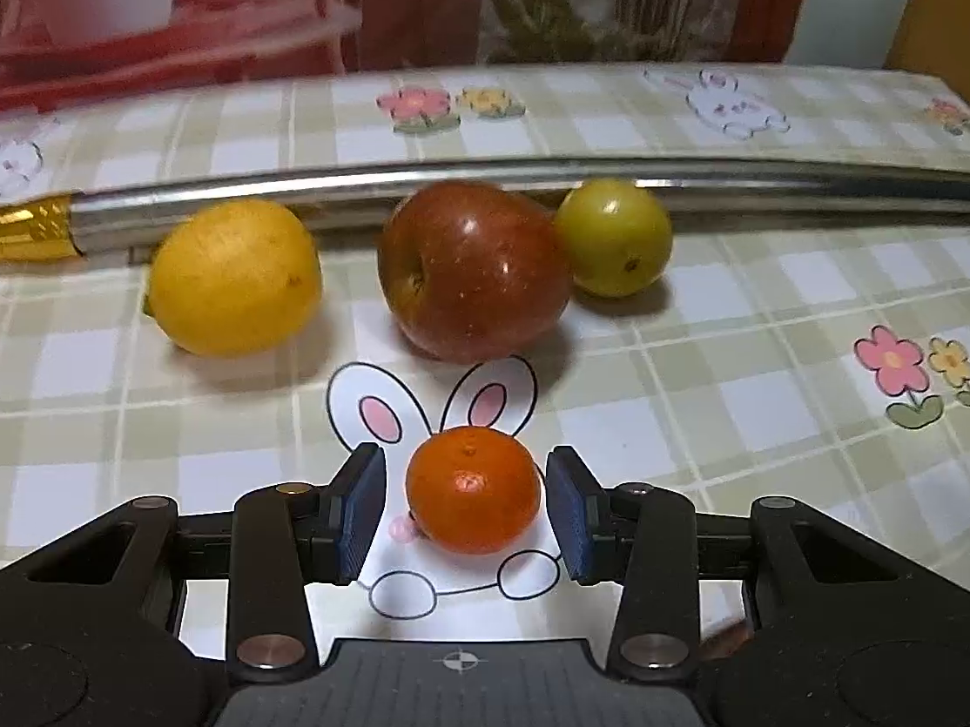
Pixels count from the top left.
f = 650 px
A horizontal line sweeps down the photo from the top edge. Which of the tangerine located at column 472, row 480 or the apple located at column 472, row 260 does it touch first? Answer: The apple
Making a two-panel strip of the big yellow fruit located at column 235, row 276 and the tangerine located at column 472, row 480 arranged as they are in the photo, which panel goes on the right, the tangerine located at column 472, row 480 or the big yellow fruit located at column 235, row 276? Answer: The tangerine
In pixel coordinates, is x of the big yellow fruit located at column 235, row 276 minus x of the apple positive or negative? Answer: Negative
